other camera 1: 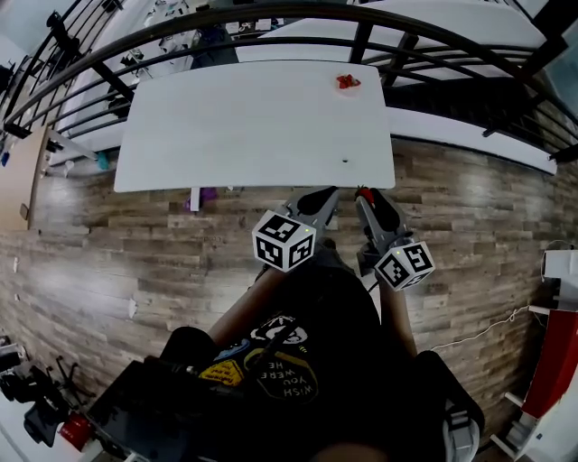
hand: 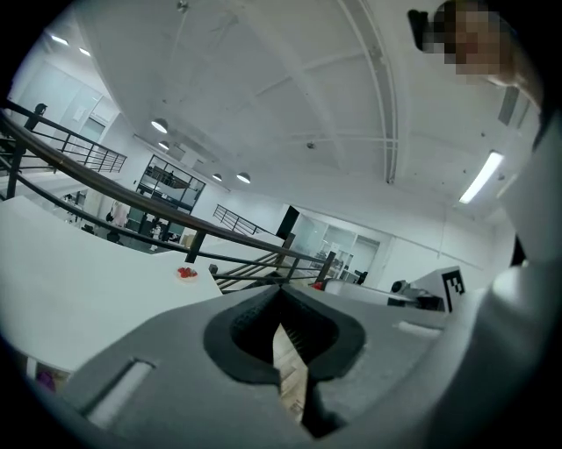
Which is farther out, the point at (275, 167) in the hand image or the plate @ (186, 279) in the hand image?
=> The point at (275, 167) in the hand image.
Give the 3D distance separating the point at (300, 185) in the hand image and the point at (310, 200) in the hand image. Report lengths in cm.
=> Approximately 69 cm.
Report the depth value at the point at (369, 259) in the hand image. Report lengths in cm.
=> Approximately 478 cm.
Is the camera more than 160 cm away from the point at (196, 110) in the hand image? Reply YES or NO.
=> YES.
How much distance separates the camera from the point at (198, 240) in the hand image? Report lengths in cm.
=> Approximately 85 cm.
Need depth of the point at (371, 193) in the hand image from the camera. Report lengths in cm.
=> Approximately 318 cm.
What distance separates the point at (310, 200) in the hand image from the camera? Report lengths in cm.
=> Approximately 412 cm.
